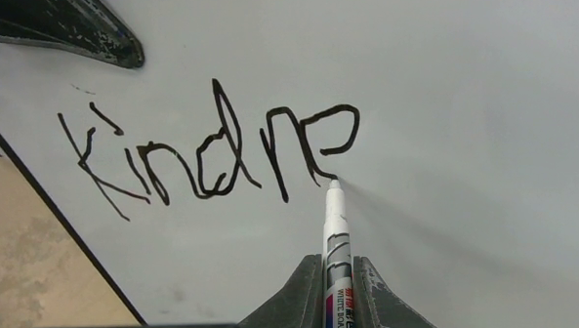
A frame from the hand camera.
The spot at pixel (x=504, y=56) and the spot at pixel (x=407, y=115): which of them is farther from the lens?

The spot at pixel (x=407, y=115).

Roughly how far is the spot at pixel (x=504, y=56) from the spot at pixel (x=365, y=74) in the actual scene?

5.2 cm.

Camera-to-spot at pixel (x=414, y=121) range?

17.4 cm.

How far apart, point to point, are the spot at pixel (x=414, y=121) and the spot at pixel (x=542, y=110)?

4.9 cm.

